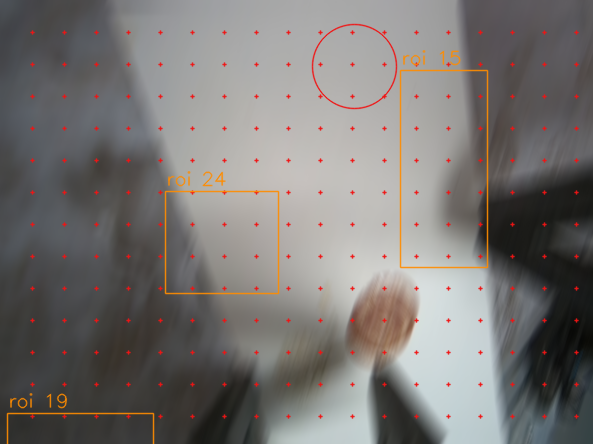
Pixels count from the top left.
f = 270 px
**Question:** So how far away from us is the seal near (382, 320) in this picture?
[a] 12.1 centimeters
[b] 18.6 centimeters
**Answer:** a

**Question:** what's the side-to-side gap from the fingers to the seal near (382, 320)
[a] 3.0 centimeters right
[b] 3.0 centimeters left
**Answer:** a

